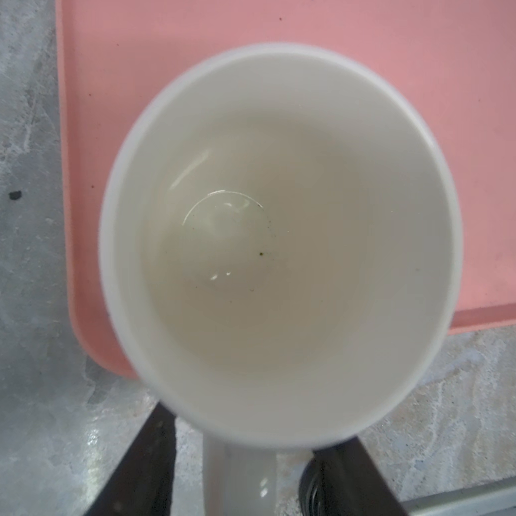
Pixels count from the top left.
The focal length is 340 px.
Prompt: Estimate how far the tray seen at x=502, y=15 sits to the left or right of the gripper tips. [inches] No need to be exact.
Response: Right: 7 in

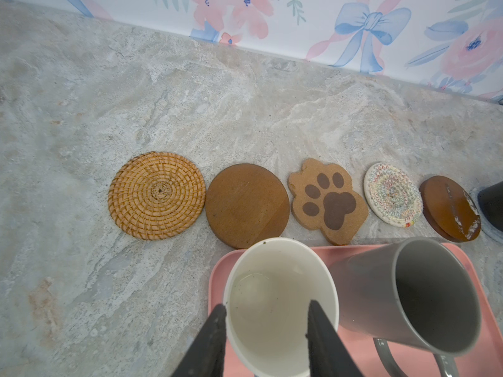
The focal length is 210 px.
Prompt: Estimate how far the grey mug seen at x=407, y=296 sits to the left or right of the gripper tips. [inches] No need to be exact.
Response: Right: 6 in

